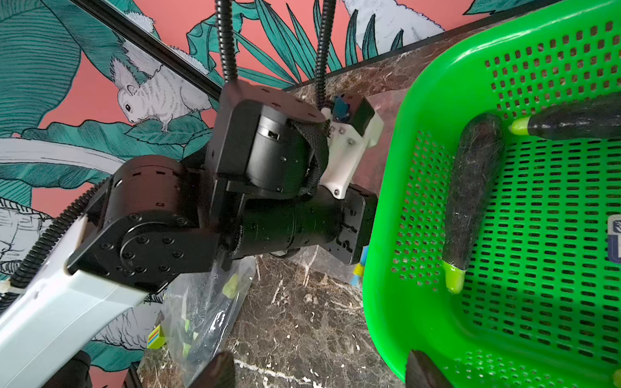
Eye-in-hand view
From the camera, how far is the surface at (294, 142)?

I'd estimate 7 inches.

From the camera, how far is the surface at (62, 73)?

I'd estimate 24 inches.

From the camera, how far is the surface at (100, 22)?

I'd estimate 26 inches.

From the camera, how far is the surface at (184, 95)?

I'd estimate 31 inches.

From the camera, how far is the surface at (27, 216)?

I'd estimate 23 inches.

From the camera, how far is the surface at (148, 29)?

I'd estimate 27 inches.

